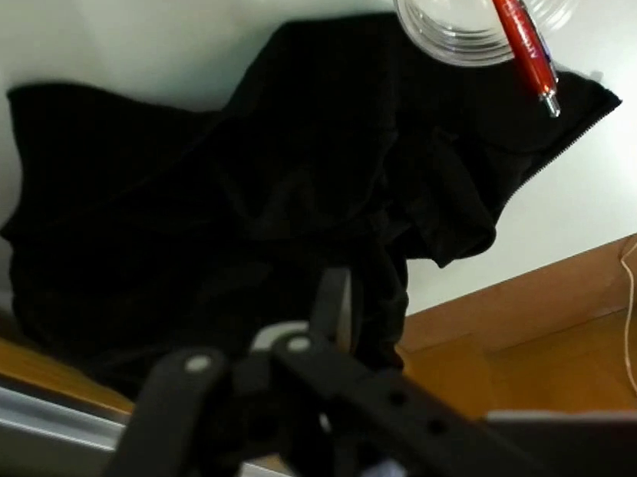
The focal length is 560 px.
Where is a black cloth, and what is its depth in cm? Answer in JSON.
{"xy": [364, 156], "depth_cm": 37.6}
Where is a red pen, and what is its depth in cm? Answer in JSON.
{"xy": [531, 53], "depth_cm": 29.0}
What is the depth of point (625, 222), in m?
0.606
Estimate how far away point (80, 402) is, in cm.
47.4
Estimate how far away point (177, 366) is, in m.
0.105
